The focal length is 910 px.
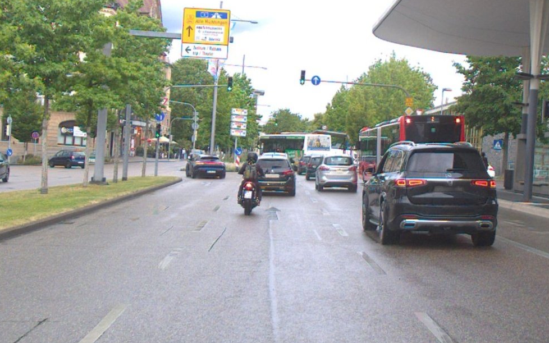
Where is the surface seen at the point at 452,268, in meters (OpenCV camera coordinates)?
(2.55, 1.32, 13.03)

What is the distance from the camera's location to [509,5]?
1379 inches

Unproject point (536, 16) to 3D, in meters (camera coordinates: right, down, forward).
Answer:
(9.45, -5.33, 32.69)

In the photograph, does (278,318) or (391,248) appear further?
(391,248)

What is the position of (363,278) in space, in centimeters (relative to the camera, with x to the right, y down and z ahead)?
(114, 132, 1170)

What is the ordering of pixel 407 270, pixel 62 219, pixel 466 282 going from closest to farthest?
pixel 466 282 → pixel 407 270 → pixel 62 219

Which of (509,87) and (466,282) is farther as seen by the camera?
(509,87)

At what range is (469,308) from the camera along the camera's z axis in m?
9.50

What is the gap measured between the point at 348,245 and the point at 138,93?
24.9 m

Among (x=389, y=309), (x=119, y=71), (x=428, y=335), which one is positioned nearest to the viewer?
(x=428, y=335)

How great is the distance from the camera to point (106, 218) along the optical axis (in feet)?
68.6

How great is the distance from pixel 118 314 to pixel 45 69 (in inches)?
758

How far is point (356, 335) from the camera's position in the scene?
7950mm

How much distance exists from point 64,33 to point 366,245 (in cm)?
1452

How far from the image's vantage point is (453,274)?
12.2 meters

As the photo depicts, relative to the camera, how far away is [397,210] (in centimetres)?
1570

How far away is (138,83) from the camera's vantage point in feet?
126

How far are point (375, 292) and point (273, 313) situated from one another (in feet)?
6.40

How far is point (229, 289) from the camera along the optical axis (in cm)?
1044

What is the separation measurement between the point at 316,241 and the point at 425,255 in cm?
235

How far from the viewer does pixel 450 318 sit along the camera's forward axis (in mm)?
8922

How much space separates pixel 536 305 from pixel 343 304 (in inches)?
81.6

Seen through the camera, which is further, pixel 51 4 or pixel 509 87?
pixel 509 87
